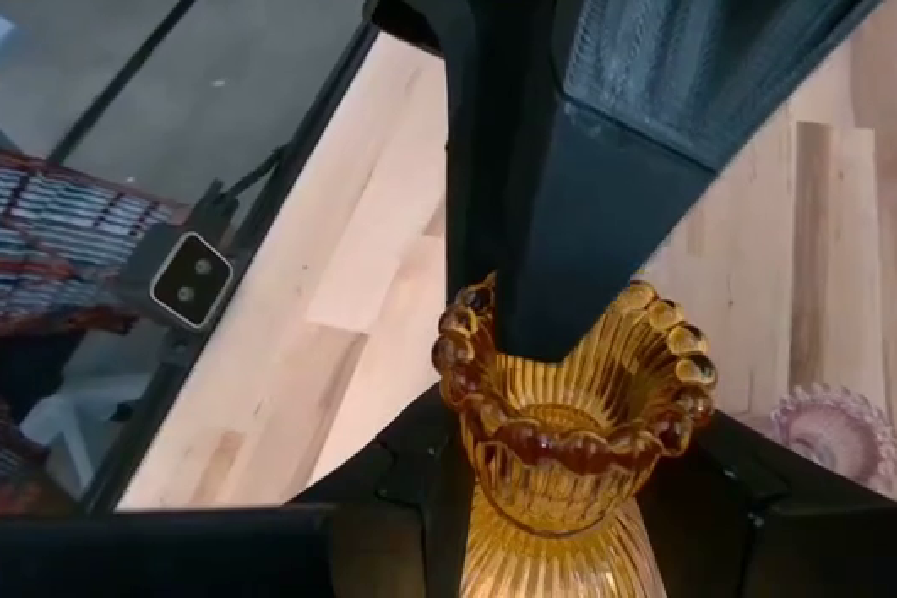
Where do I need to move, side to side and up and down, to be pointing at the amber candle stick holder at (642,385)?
right 0.4 inches / up 0.5 inches
